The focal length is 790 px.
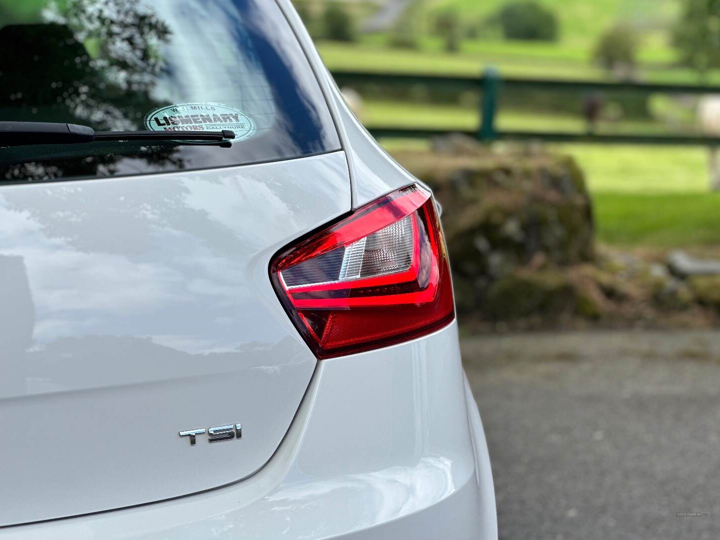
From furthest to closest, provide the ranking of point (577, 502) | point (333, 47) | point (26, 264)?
1. point (333, 47)
2. point (577, 502)
3. point (26, 264)

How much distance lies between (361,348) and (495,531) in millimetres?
476

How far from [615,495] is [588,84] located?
5431 mm

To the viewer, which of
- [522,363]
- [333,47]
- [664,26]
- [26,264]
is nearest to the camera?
[26,264]

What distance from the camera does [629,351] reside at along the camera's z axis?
4.47m

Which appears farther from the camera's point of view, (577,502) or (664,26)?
(664,26)

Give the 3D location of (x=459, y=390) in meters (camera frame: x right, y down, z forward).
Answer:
(0.20, 0.24, 1.56)

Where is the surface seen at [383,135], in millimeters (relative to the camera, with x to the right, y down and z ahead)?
(209, -1181, 6992)

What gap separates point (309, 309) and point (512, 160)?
404 centimetres

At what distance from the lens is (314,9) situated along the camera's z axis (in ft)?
77.8

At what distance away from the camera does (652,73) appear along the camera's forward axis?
30.5 metres

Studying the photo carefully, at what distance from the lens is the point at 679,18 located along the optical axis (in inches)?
999

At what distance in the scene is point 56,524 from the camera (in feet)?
4.23

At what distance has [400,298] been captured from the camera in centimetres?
150

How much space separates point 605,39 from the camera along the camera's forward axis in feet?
116

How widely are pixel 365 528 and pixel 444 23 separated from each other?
1342 inches

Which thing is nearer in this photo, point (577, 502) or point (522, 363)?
point (577, 502)

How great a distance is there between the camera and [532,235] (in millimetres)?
5038

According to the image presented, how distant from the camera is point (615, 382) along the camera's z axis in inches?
160

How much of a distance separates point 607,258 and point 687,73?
26.1 metres

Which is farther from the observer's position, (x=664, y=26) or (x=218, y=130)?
(x=664, y=26)

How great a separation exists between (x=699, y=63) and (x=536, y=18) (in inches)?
609

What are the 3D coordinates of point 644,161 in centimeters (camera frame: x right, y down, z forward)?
(634, -243, 1773)
